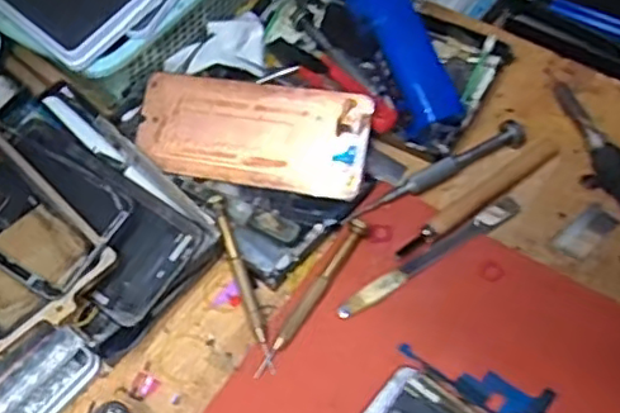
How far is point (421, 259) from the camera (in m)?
0.430
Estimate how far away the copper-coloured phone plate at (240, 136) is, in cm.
48.2
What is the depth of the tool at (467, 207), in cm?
44.3
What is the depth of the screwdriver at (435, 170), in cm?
45.7
